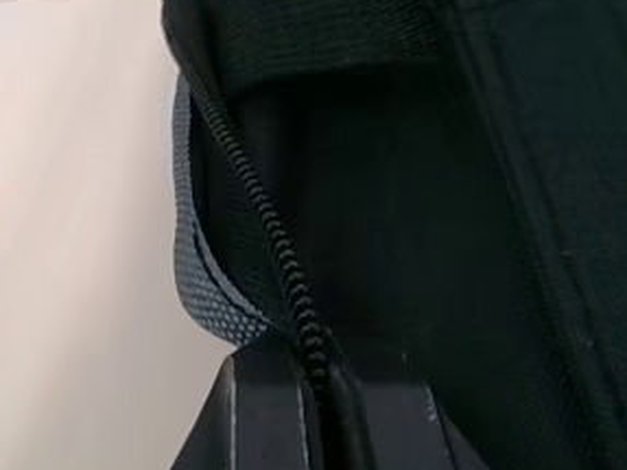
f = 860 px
From this vantage point, how far off is pixel (x=64, y=348)? Measure in millimeters. Reply in plain English. Pixel (x=64, y=348) has a depth from the camera of 220 millimetres.
quick q: pixel (x=287, y=274) under 200 millimetres from the cam? True or false? True.
need distance pixel (x=64, y=348) to pixel (x=66, y=285)
Measure in millimeters. Reply in plain English. The real-world distance between pixel (x=64, y=348) and pixel (x=66, y=285) is approximately 20 millimetres.
What's the distance to pixel (x=66, y=423) from the camera position? Measure in millimeters. Reply in plain English. The distance from the camera to pixel (x=66, y=423) is 205 millimetres.
